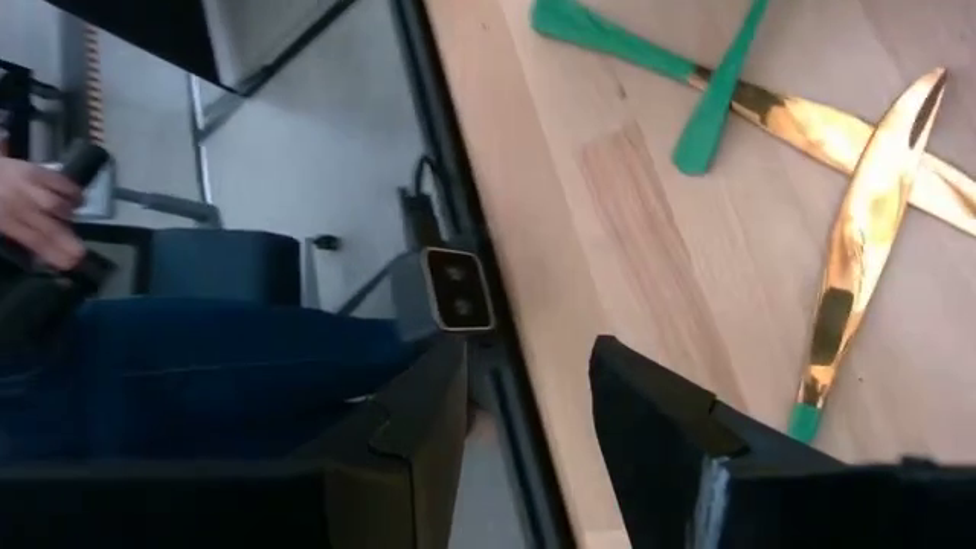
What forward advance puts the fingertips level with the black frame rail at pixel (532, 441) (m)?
about 0.115 m
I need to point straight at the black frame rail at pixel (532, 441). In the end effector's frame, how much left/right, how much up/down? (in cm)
right 1.4 cm, down 11.6 cm
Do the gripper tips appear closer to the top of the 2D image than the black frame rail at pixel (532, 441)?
yes
